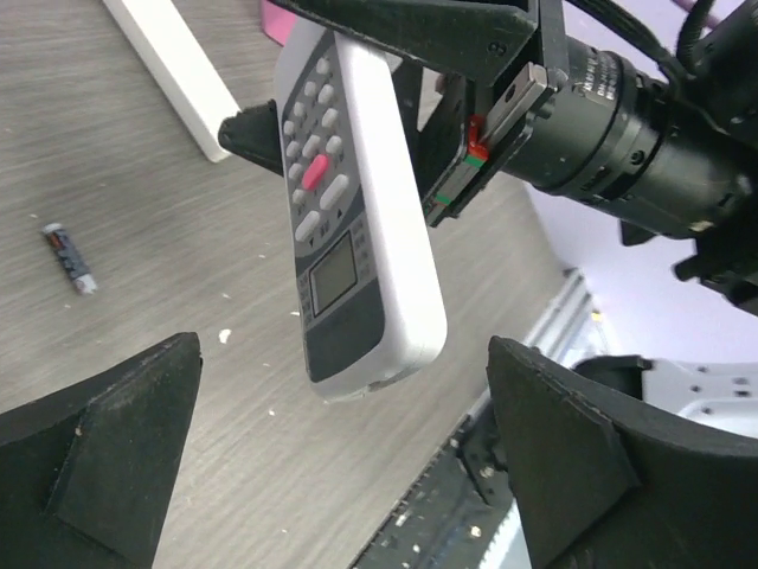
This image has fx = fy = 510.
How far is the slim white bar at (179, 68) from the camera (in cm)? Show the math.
Actual size ≈ 3.9 cm
Endpoints: (158, 83), (204, 53)
Apparent size = sqrt((204 - 158)^2 + (83 - 53)^2) = 55 px
Depth = focal length * actual size / apparent size = 510 * 3.9 / 55 = 36.2 cm
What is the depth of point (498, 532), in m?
0.49
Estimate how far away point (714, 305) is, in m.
0.66
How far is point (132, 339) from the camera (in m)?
0.30
